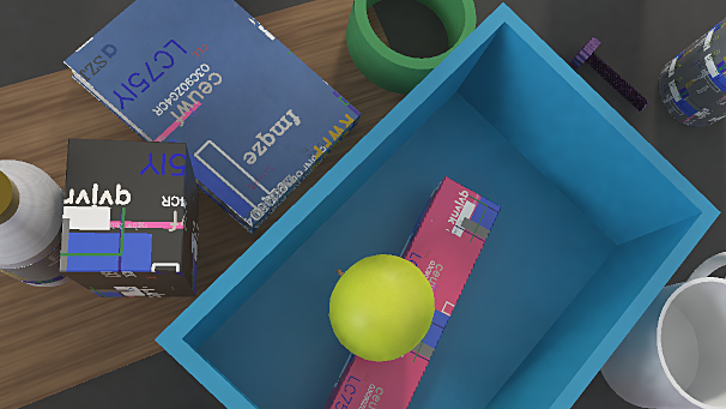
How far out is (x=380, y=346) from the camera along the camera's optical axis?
43.4cm

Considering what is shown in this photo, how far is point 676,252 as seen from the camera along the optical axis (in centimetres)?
45.3

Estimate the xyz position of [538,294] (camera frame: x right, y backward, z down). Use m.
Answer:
(0.137, -0.556, 0.070)

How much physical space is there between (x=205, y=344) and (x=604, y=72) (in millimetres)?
382

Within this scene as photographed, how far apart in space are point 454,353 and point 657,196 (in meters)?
0.184

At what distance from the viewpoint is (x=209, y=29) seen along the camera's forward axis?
0.542 meters

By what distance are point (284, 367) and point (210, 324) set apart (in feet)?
0.270

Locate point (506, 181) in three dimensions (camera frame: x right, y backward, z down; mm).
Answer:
(114, -574, -18)

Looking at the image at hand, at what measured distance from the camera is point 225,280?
0.408 metres

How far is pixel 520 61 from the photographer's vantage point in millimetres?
493

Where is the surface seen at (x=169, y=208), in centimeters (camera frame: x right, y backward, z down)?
(-10.7, -41.7, 0.2)

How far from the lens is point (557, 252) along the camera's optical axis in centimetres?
56.6

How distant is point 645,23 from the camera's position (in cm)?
63.4

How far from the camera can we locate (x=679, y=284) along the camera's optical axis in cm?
48.8

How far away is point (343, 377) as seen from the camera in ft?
1.609

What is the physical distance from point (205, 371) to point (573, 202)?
32.5 centimetres
